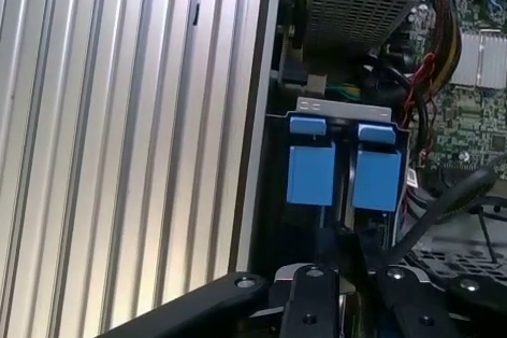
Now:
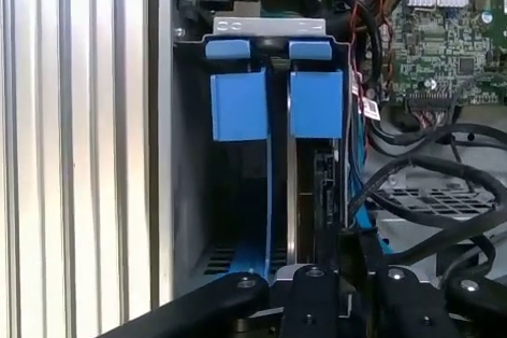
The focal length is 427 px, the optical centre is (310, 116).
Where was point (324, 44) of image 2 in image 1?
[389, 130]
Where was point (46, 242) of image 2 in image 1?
[96, 263]
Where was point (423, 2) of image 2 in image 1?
[464, 81]
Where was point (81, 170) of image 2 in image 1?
[136, 200]
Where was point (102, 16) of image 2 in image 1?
[174, 63]
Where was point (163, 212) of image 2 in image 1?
[240, 261]
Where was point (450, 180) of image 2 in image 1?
[474, 247]
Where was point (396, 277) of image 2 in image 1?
on the gripper
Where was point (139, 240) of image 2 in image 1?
[179, 271]
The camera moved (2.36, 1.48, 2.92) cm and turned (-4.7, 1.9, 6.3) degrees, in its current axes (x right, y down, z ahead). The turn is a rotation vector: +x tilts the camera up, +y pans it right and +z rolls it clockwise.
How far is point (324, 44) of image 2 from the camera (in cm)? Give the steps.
In image 1: (389, 130)
Lens distortion: small
Without the rotation = (389, 130) rotated by (4.7, -1.9, -6.3) degrees = (374, 87)
Shift in x = 374 - 324 = 50 px
Pixels from centre = 374 - 310 = 64 px
Depth = (focal length * move right - pixels from centre * move ahead) / shift = (427 * 2.36 - 64 * 2.92) / 50 = (1007.72 - 186.88) / 50 = 820.84 / 50 = 16.4 cm
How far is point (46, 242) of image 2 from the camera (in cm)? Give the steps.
In image 1: (96, 263)
Lens distortion: small
Without the rotation = (96, 263) rotated by (4.7, -1.9, -6.3) degrees = (100, 250)
Shift in x = 100 - 46 = 54 px
Pixels from centre = 100 - 310 = -210 px
Depth = (focal length * move right - pixels from centre * move ahead) / shift = (427 * 2.36 - (-210) * 2.92) / 54 = (1007.72 - (-613.2)) / 54 = 1620.92 / 54 = 30.0 cm
